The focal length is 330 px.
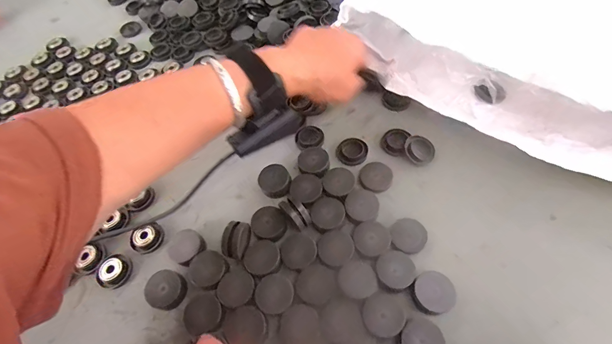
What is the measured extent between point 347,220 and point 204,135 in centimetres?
15.1

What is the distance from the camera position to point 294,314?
27.5cm

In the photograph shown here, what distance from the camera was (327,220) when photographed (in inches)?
12.39

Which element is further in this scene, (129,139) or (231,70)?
(231,70)

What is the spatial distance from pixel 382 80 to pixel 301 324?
0.277m

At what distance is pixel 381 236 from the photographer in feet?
0.979

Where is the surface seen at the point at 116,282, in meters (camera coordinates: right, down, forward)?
(-0.181, 0.106, 0.319)

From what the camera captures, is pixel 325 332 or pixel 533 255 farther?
pixel 533 255

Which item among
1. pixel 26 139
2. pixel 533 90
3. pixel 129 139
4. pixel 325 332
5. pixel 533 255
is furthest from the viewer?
pixel 533 90

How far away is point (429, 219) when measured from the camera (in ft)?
1.052

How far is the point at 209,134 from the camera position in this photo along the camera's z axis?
0.264m

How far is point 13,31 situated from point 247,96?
582mm

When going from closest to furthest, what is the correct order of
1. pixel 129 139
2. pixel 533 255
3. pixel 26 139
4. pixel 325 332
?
pixel 26 139 → pixel 129 139 → pixel 325 332 → pixel 533 255

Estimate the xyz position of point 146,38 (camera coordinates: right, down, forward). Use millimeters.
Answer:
(-245, -206, 512)

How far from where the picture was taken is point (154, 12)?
535 millimetres

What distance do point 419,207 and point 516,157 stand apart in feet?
0.337

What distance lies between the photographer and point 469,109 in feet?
1.178

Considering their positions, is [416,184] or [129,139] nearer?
[129,139]

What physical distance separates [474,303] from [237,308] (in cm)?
20.1

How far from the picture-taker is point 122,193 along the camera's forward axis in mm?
232

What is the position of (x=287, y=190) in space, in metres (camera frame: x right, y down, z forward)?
(-0.019, 0.018, 0.332)

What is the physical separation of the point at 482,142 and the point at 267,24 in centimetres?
32.3

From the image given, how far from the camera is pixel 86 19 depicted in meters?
0.589
